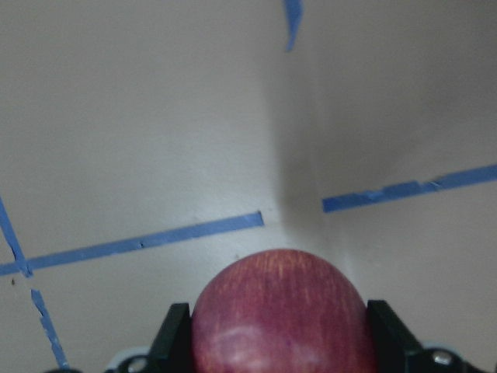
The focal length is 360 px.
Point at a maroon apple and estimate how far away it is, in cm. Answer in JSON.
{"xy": [280, 311], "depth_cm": 13.1}
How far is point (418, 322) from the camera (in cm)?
24.5
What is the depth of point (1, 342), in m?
0.308
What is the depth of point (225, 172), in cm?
24.1
